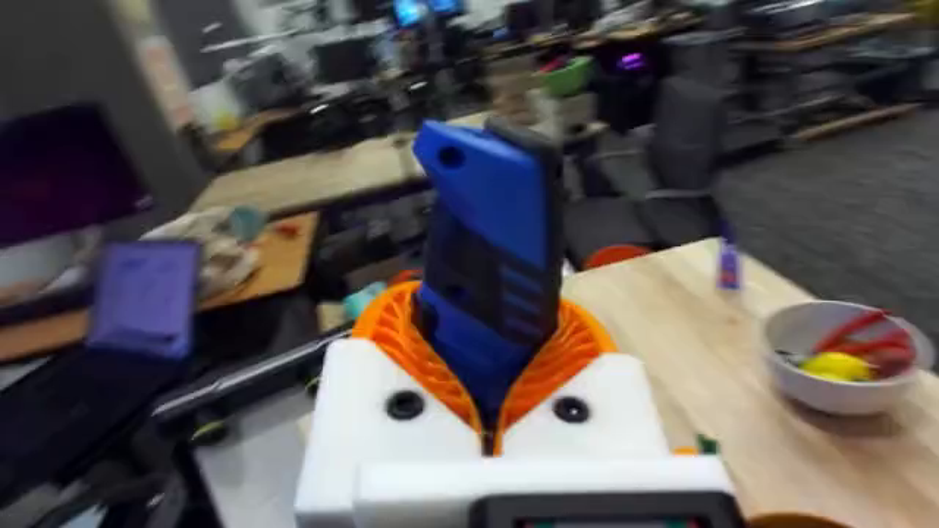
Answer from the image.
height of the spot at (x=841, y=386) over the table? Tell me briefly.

Its height is 6 cm.

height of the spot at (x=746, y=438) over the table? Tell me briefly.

Its height is 0 cm.

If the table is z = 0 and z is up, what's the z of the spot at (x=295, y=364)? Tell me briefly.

Its height is 31 cm.

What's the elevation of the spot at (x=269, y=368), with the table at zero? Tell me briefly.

It's 32 cm up.

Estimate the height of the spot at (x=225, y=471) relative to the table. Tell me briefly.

Its height is 28 cm.

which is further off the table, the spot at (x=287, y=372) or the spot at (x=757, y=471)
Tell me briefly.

The spot at (x=287, y=372) is higher.

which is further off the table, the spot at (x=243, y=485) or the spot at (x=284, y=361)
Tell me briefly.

It's the spot at (x=284, y=361).

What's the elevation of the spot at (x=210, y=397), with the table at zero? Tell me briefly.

Its height is 32 cm.

